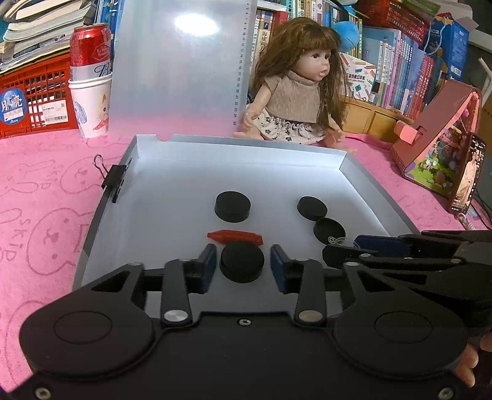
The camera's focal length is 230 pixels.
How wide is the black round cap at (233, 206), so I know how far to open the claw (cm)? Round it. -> 3 cm
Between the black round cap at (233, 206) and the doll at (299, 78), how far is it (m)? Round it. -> 0.25 m
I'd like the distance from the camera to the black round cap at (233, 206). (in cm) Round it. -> 21 cm
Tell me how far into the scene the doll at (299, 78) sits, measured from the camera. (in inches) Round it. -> 13 in
